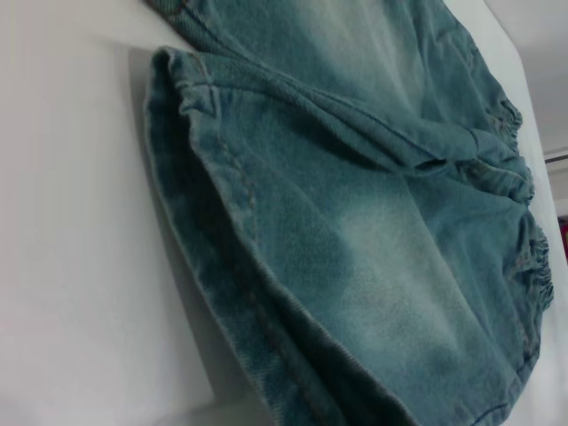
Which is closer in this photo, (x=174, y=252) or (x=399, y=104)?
(x=174, y=252)

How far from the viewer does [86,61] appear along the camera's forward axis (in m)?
0.160

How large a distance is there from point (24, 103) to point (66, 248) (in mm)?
39

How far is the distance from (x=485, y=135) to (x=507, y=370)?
0.164 metres

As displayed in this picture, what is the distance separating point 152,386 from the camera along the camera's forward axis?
153mm

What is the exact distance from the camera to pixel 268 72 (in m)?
0.200

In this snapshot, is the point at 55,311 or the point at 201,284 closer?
the point at 55,311

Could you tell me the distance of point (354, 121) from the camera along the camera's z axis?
23.5 cm

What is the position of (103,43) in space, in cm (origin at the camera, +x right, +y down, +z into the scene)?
(-5.3, -5.3, 16.7)

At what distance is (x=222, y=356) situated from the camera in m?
0.177

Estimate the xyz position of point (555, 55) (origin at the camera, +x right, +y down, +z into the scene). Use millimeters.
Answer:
(439, -254, 865)

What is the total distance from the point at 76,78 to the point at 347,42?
18.9cm

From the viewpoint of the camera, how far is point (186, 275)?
17.2cm

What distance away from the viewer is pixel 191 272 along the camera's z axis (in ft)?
0.572

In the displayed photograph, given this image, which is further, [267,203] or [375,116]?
[375,116]

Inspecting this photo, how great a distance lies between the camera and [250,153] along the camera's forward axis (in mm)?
197

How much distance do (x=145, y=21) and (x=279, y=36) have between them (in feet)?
0.268

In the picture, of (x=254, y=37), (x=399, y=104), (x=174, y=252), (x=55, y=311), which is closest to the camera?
(x=55, y=311)

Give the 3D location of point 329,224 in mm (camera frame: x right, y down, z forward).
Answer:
(22, 4, 229)

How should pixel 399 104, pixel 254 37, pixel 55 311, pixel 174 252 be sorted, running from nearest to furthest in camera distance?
pixel 55 311
pixel 174 252
pixel 254 37
pixel 399 104

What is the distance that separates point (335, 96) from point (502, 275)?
11.44 inches

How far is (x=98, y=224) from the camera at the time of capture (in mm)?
150

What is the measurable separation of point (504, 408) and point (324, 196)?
0.223m
